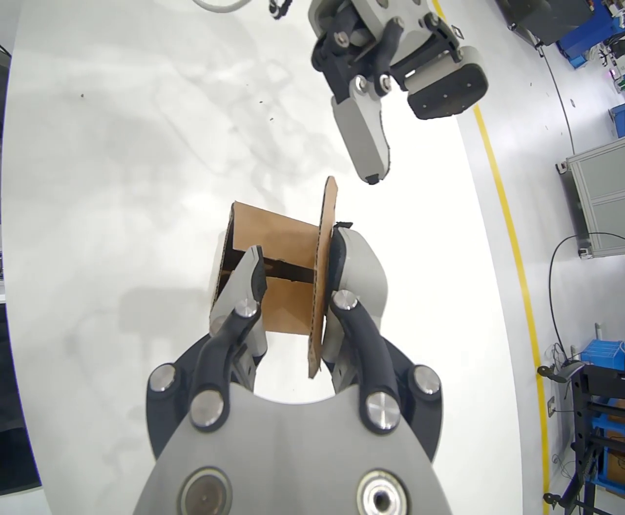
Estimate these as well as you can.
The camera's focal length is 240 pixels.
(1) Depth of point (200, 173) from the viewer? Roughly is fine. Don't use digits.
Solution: Two hundred forty-three millimetres.
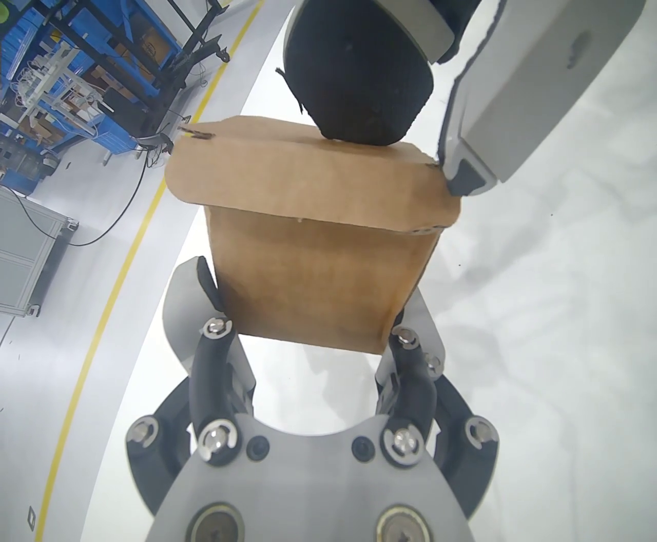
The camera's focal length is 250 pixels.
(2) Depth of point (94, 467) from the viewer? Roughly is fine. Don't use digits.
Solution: One thousand one hundred fifty-four millimetres.
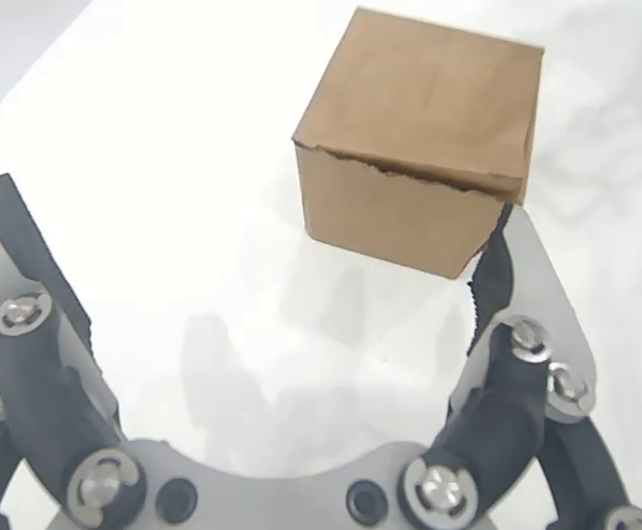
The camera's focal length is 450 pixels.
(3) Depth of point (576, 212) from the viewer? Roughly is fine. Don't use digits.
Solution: Two hundred thirty-nine millimetres.
